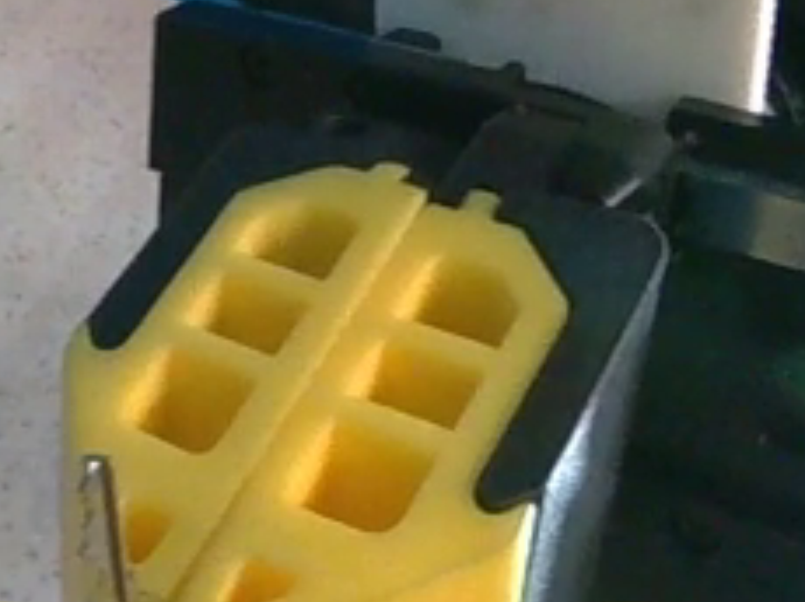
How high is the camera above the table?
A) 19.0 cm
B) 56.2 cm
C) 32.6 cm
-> C) 32.6 cm
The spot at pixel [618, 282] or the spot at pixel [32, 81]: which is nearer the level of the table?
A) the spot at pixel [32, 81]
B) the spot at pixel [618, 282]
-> A) the spot at pixel [32, 81]
